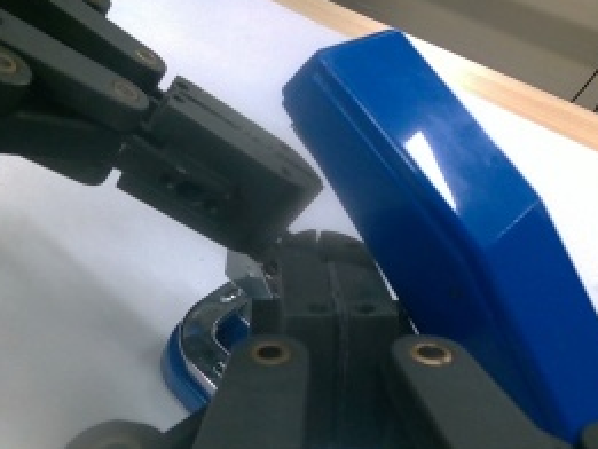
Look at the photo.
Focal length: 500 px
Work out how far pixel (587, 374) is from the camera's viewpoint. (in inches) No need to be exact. 3in from the camera.
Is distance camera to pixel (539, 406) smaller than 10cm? yes
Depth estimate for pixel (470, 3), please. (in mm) Its depth is about 1301mm.
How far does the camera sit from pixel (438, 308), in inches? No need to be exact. The depth is 3in.
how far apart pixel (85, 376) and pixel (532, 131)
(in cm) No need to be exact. They're about 24cm apart.
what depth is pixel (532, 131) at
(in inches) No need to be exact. 10in, roughly.
